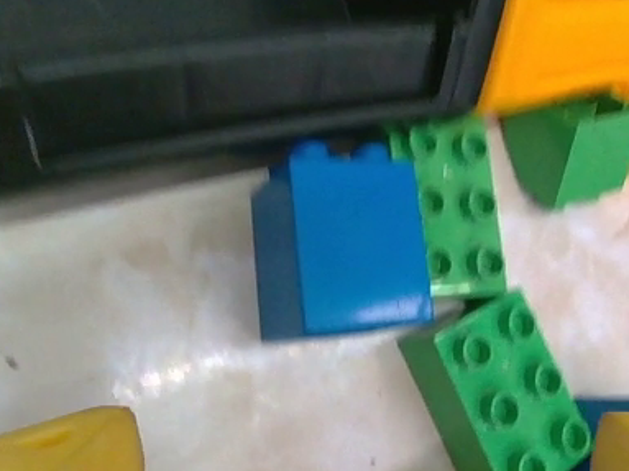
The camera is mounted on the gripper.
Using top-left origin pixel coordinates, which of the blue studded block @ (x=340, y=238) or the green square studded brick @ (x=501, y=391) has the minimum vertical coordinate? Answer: The blue studded block
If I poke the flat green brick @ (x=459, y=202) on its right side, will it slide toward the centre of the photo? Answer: Yes
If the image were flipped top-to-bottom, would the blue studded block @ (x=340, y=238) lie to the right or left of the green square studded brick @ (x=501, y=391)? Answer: Left
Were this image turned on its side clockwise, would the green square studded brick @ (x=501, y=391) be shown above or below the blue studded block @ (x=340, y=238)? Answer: Below
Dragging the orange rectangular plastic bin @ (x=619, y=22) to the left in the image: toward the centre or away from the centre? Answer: Toward the centre
